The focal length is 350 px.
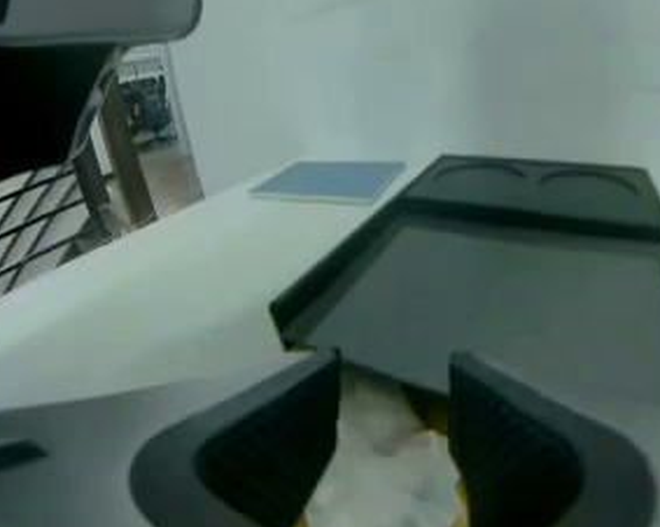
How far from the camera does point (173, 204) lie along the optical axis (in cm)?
286.8

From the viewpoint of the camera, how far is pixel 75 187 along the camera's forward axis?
1.852 metres

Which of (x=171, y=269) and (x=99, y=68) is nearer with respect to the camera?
(x=99, y=68)

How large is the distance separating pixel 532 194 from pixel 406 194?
0.099m

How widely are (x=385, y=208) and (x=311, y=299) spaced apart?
0.305 feet

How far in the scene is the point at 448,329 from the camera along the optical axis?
0.170 metres

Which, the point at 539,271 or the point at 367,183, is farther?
the point at 367,183

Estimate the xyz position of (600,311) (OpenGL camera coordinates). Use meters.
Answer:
(0.134, -0.031, -0.149)

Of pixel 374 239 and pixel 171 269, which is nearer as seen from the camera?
pixel 374 239

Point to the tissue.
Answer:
[378, 479]

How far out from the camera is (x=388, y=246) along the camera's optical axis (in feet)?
0.798

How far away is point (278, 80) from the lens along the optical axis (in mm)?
649

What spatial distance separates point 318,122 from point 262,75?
7.14 inches

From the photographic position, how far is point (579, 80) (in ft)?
1.026

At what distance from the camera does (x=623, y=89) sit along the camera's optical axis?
0.930ft

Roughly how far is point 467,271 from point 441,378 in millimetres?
78

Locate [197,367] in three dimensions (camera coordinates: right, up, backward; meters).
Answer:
(-0.099, -0.079, -0.267)

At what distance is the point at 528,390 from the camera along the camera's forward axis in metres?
0.080
